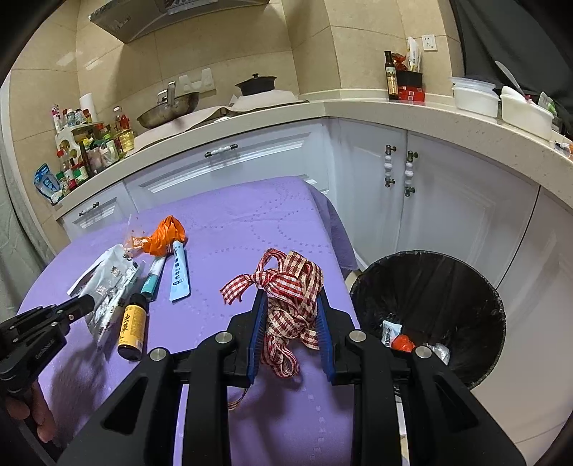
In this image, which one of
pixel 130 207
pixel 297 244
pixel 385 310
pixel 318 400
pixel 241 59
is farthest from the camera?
pixel 241 59

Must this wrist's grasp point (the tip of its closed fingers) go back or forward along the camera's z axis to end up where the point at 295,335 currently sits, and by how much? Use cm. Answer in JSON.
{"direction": "back", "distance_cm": 2.0}

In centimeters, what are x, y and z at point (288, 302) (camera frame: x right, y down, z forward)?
(0.0, 3.1, 11.0)

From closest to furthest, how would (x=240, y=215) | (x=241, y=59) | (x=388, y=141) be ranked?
(x=240, y=215)
(x=388, y=141)
(x=241, y=59)

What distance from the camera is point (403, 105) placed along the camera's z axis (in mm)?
365

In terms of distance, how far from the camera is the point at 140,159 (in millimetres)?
601

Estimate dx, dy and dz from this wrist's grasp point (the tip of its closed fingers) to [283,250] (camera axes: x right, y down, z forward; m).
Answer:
(-0.008, -0.027, 0.101)

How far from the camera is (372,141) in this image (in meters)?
0.566

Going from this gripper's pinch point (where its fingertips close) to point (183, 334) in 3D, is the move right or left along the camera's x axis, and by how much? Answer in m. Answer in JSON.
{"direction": "left", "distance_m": 0.091}

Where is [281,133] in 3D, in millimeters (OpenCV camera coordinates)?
(-31, -391, 731)

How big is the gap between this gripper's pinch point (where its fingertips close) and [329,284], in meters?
0.066

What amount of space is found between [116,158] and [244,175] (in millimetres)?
626

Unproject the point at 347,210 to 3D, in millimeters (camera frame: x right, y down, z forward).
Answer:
(241, -132, 898)

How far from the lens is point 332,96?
2.637 ft

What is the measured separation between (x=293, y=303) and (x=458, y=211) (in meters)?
0.449

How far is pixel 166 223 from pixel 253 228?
115 mm

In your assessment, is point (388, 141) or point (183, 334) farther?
point (388, 141)

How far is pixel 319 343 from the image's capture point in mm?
88

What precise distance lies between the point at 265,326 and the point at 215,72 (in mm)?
1357

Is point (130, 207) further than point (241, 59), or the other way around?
point (241, 59)

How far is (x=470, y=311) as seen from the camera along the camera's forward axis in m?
0.287

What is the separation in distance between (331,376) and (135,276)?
0.240 meters

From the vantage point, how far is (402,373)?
0.062m

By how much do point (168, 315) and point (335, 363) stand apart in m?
0.173

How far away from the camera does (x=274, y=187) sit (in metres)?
0.378

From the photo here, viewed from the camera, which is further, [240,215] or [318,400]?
[240,215]

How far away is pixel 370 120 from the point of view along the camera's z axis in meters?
0.504
